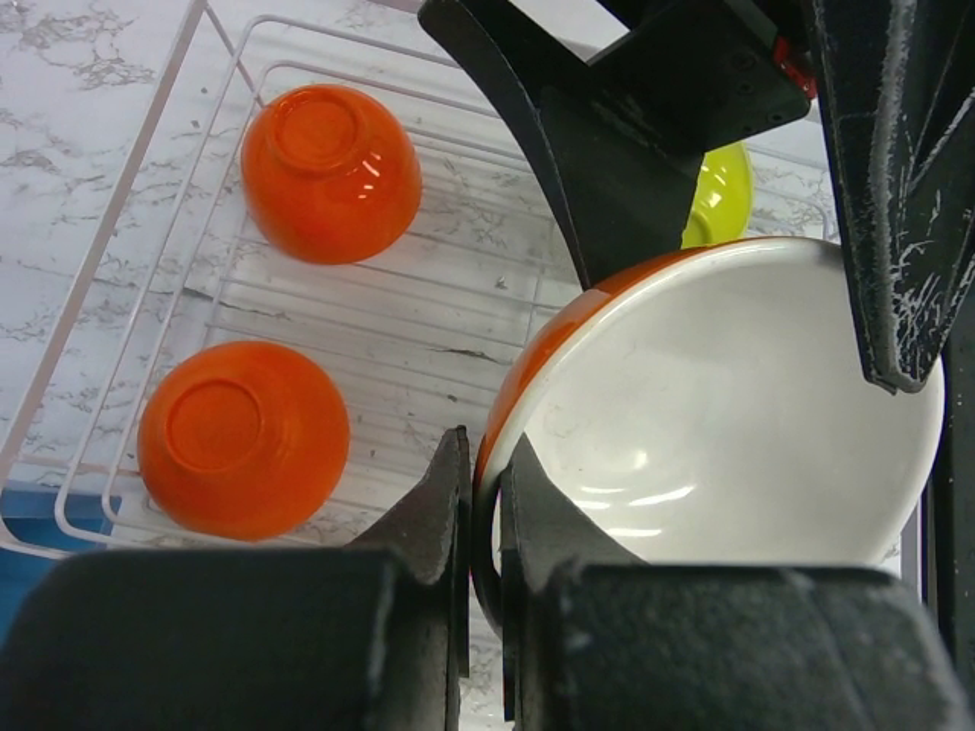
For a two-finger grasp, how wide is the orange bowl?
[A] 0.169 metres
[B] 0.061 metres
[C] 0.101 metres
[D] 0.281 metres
C
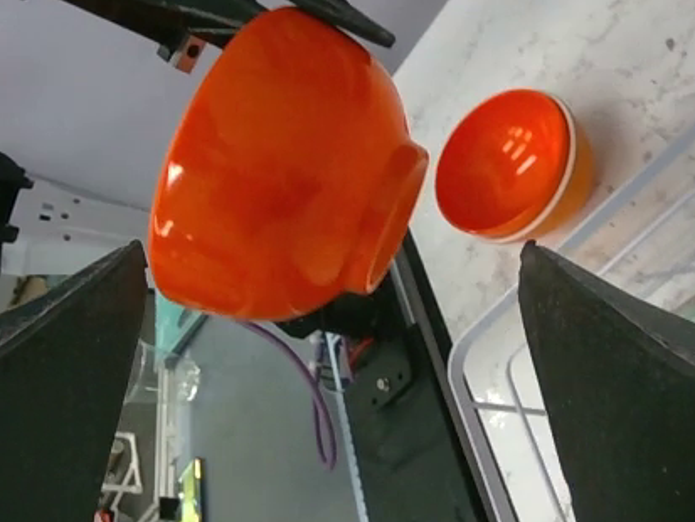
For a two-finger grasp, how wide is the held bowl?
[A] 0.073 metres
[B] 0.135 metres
A
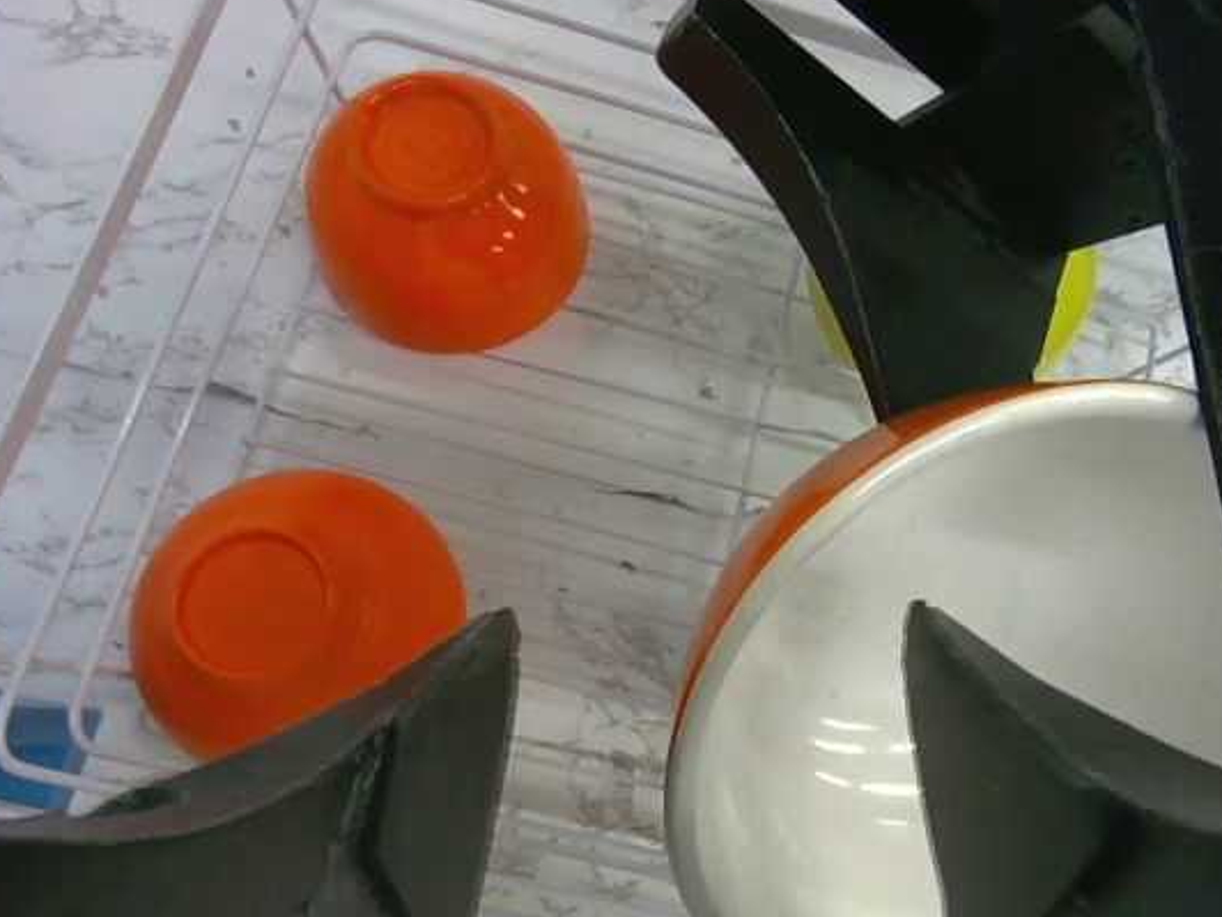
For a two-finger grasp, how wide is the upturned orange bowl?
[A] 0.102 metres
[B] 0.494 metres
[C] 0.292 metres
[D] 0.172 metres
A
